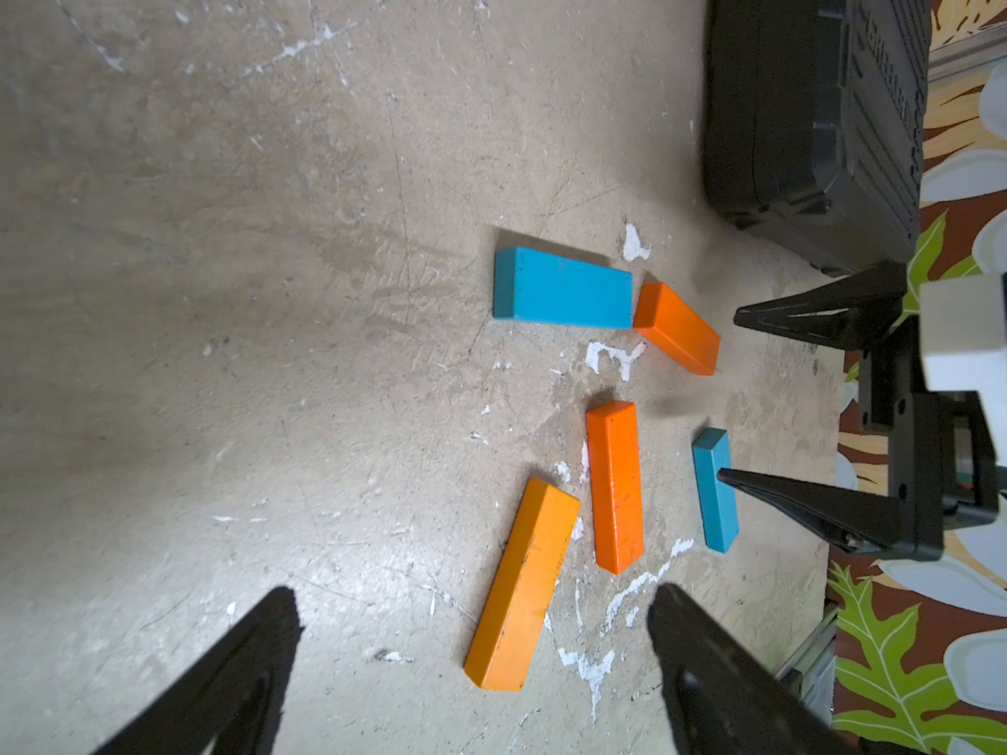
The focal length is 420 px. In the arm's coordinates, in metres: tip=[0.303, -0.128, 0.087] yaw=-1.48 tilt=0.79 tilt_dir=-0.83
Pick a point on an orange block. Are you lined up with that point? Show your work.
Orange block: pixel (507, 630)
Going straight down, the gripper lands at: (349, 512)
Gap right in the picture ≈ 0.068 m
Gap up in the picture ≈ -0.061 m
Picture right, in the arm's axes = (cos(yaw), sin(yaw)) = (cos(-1.48), sin(-1.48)) = (0.091, -0.996)
Picture up, in the arm's axes = (-sin(yaw), cos(yaw)) = (0.996, 0.091)
Move = gap right × picture right + gap up × picture up = 0.068 × (0.091, -0.996) + (-0.061) × (0.996, 0.091) = (-0.055, -0.073) m
Goal = tip + move = (0.303, -0.128) + (-0.055, -0.073) = (0.248, -0.201) m
Distance to move = √((-0.055)² + (-0.073)²) = 0.091 m
Lined up (within 0.02 m)? 0.091 ≥ 0.02, so no
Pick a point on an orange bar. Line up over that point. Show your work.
Orange bar: pixel (612, 431)
Going straight down, the gripper lands at: (349, 512)
Gap right in the picture ≈ 0.143 m
Gap up in the picture ≈ 0.015 m
Picture right, in the arm's axes = (cos(yaw), sin(yaw)) = (cos(-1.48), sin(-1.48)) = (0.091, -0.996)
Picture up, in the arm's axes = (-sin(yaw), cos(yaw)) = (0.996, 0.091)
Move = gap right × picture right + gap up × picture up = 0.143 × (0.091, -0.996) + 0.015 × (0.996, 0.091) = (0.028, -0.141) m
Goal = tip + move = (0.303, -0.128) + (0.028, -0.141) = (0.331, -0.269) m
Distance to move = √(0.028² + (-0.141)²) = 0.144 m
Lined up before moving (within 0.02 m)? 0.144 ≥ 0.02, so no
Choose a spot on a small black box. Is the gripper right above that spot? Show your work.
Small black box: pixel (818, 69)
Going straight down, the gripper lands at: (349, 512)
Gap right in the picture ≈ 0.258 m
Gap up in the picture ≈ 0.212 m
Picture right, in the arm's axes = (cos(yaw), sin(yaw)) = (cos(-1.48), sin(-1.48)) = (0.091, -0.996)
Picture up, in the arm's axes = (-sin(yaw), cos(yaw)) = (0.996, 0.091)
Move = gap right × picture right + gap up × picture up = 0.258 × (0.091, -0.996) + 0.212 × (0.996, 0.091) = (0.235, -0.238) m
Goal = tip + move = (0.303, -0.128) + (0.235, -0.238) = (0.538, -0.366) m
Distance to move = √(0.235² + (-0.238)²) = 0.334 m
Lined up (within 0.02 m)? 0.334 ≥ 0.02, so no
